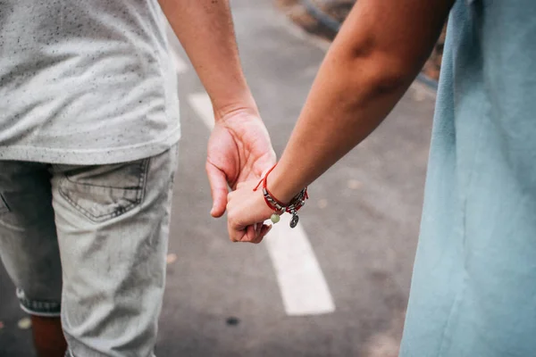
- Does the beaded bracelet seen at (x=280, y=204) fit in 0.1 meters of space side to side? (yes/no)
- Yes.
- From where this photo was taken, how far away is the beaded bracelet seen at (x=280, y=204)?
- The beaded bracelet seen at (x=280, y=204) sits about 1.21 meters away.
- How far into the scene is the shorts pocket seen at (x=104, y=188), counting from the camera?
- Approximately 1.34 meters.
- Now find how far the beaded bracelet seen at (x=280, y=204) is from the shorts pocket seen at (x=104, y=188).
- Estimated: 0.30 meters.
